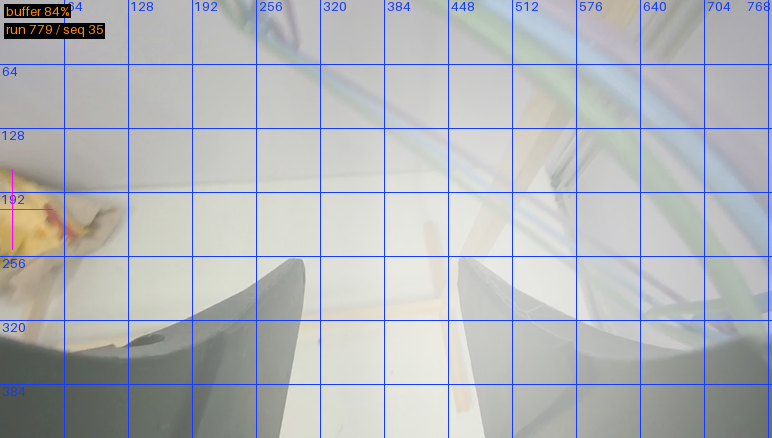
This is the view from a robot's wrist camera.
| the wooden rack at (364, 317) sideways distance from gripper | 0.03m to the left |
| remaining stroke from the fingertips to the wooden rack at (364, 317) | 0.17m |
